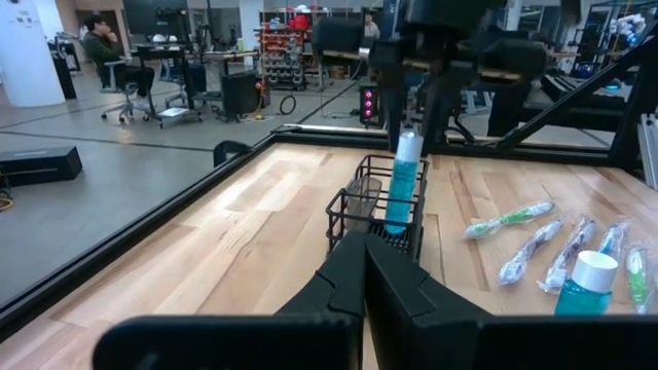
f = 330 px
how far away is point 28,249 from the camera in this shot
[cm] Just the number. 172.6
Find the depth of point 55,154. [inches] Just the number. 98.7
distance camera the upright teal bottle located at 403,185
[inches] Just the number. 12.4
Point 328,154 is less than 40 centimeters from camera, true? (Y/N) N
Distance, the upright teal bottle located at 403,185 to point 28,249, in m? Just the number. 2.200
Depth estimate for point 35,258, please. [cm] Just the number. 166.8
